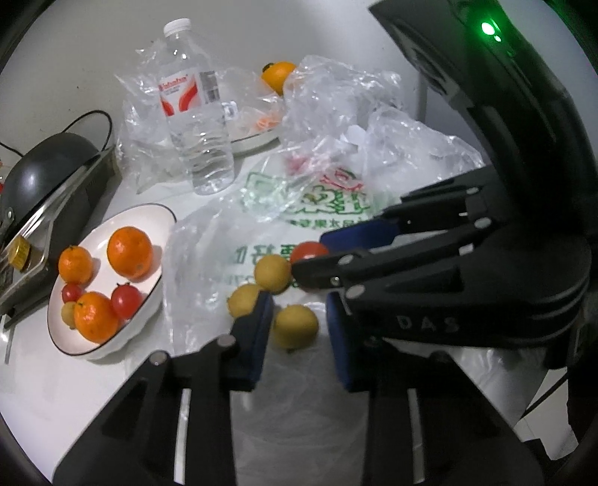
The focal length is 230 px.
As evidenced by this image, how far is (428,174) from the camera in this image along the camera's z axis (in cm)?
20.5

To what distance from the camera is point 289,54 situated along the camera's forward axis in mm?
448

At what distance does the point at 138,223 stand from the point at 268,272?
17.5 cm

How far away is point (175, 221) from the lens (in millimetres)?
177

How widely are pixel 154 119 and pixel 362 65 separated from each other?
24.19 inches

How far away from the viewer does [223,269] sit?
0.166m

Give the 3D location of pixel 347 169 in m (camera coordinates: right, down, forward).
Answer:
(0.049, -0.070, 0.211)

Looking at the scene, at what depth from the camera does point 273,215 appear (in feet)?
0.684

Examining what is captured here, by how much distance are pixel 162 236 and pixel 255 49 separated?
0.522 metres

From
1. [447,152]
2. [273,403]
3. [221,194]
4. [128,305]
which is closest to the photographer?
[273,403]

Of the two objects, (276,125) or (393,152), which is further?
(276,125)

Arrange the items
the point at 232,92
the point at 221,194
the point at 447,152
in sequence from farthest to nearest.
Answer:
the point at 232,92 → the point at 221,194 → the point at 447,152

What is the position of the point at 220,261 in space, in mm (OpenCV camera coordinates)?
(-58, 15, 166)

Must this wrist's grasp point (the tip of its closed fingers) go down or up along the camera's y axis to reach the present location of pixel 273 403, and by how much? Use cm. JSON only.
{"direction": "down", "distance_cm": 5.1}

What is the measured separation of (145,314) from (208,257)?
0.201 ft

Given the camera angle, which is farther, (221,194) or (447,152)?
(221,194)

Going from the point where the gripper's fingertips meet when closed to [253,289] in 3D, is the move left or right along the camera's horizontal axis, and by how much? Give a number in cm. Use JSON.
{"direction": "left", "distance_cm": 2.5}

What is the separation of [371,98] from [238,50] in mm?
432

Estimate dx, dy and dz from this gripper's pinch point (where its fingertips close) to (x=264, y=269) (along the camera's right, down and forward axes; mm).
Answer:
(-20, -17, 12)

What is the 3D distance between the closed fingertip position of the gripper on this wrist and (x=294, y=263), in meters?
0.023

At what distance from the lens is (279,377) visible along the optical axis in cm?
11.0

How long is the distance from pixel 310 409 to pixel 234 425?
42 mm

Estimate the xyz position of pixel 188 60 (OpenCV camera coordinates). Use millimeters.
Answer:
(-112, -188, 161)

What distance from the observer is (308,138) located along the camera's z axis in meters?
0.229

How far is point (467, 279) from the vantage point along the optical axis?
0.047 meters

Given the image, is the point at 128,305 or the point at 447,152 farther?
the point at 447,152

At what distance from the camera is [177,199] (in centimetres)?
27.4
